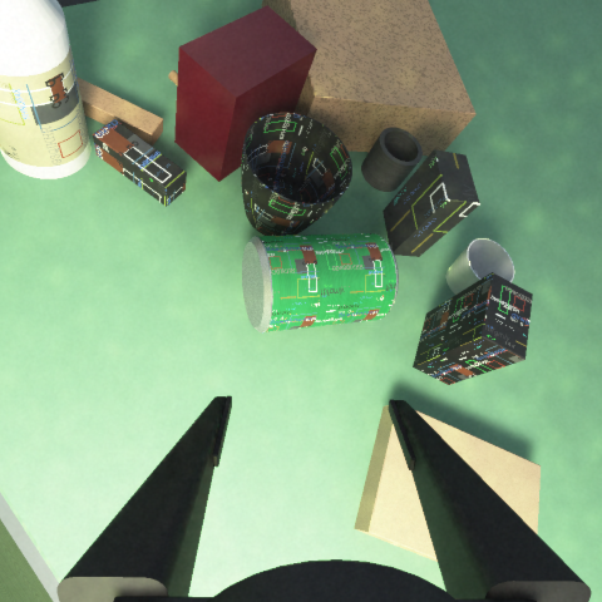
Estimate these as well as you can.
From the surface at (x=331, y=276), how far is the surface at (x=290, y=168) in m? 0.143
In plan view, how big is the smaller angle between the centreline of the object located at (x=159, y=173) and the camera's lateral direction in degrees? 33
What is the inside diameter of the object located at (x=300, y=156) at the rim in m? 0.087
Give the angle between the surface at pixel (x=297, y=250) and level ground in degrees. 16
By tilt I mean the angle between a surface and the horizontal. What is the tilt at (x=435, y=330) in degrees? 90
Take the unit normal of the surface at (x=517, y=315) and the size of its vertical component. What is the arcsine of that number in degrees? 90
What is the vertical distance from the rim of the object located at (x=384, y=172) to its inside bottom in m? 0.035
